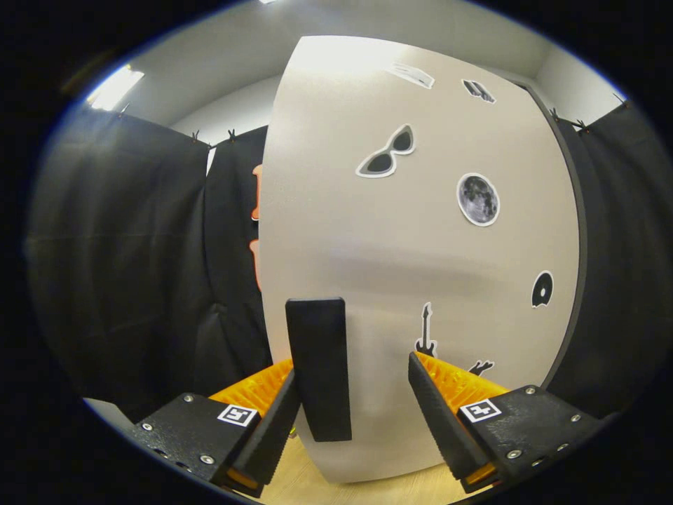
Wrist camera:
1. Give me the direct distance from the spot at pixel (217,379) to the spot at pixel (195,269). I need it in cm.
65.2 centimetres
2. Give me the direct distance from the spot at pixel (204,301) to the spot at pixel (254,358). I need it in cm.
40.7 centimetres
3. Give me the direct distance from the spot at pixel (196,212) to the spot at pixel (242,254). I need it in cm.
40.1 centimetres
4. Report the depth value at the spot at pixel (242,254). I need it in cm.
99.2 centimetres
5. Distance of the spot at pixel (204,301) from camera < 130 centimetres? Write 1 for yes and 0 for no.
1
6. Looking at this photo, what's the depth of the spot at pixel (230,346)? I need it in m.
0.988 metres
